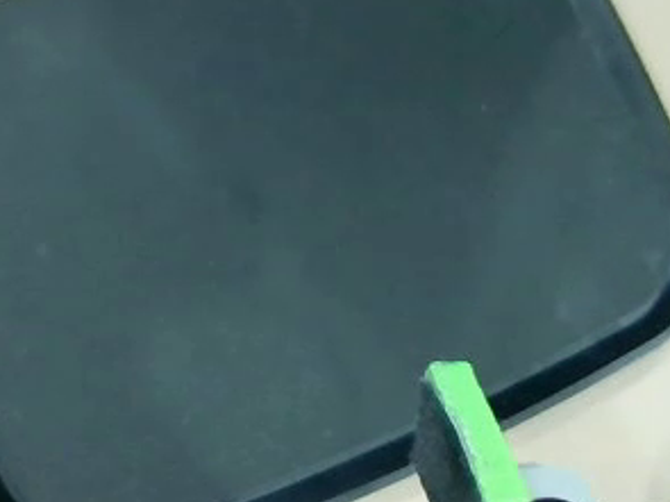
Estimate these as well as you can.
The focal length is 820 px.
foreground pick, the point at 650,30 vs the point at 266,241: The point at 266,241.
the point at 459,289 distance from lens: 0.344 m.
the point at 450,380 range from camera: 0.135 m.
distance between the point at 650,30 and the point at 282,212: 0.222 m.
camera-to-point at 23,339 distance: 0.300 m.
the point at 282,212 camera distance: 0.333 m.
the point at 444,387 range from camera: 0.133 m.
